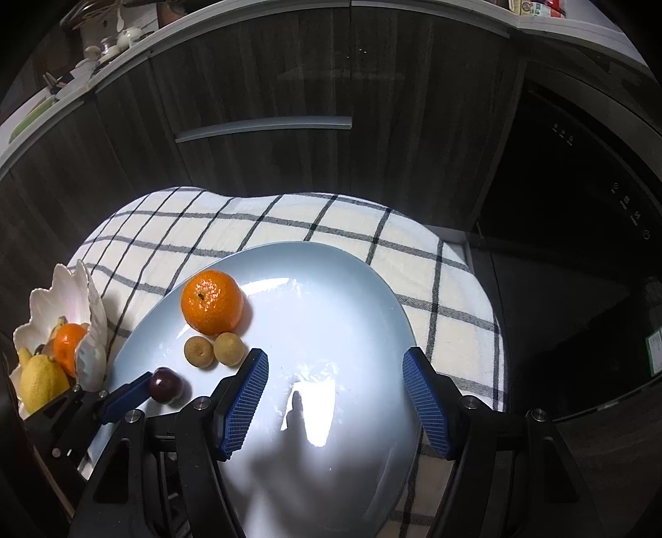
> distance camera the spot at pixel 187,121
The estimated depth of the spot at pixel 187,121 from the camera is 22.6 in.
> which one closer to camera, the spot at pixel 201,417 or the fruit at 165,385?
In this photo, of the spot at pixel 201,417 and the fruit at 165,385, the one closer to the camera is the spot at pixel 201,417.
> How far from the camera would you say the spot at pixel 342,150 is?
From the look of it, the spot at pixel 342,150 is 24.8 in from the camera.
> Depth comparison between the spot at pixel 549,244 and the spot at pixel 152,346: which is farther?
In terms of distance to the camera, between the spot at pixel 549,244 and the spot at pixel 152,346 the larger belongs to the spot at pixel 549,244.
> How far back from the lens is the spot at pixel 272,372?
The distance between the lens and the spot at pixel 272,372 is 6.6 in.
